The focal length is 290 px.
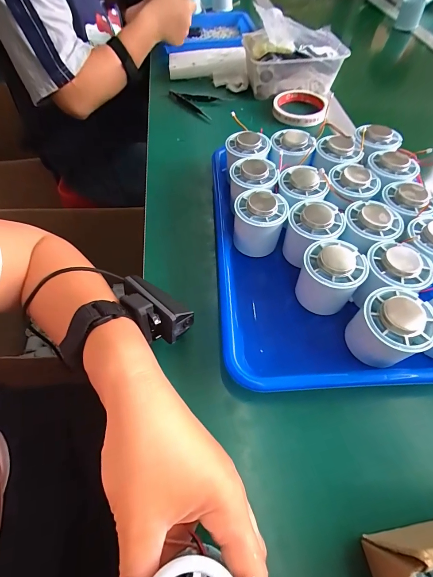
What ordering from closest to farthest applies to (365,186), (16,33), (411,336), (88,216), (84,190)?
(411,336), (365,186), (16,33), (88,216), (84,190)

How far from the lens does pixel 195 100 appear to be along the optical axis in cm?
51.6

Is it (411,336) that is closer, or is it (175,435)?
(175,435)

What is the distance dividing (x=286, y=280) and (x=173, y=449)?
0.206 meters

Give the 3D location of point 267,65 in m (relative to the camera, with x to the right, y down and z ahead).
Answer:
(0.083, -0.364, 0.469)

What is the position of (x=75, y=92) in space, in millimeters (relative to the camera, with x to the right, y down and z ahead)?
(-256, -357, 524)

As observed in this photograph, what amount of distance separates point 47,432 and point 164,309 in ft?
1.172

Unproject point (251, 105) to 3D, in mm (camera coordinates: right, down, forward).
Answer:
(62, -326, 511)

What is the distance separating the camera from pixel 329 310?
282mm

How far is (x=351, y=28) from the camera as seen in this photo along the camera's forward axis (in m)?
0.978

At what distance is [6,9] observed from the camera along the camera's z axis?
444 millimetres

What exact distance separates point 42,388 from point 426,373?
19.53 inches

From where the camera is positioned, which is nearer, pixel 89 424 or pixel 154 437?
pixel 154 437

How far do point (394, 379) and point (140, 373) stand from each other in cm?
19.6

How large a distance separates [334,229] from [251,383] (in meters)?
0.166

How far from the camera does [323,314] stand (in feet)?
0.934

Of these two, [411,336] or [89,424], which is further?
[89,424]

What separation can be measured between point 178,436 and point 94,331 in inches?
3.84

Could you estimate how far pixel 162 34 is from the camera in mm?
545

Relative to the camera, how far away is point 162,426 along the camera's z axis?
16.3 centimetres

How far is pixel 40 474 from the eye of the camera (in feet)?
1.350

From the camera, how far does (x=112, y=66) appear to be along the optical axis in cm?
51.9

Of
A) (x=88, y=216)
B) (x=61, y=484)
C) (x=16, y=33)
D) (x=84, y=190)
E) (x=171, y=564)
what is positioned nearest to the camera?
(x=171, y=564)
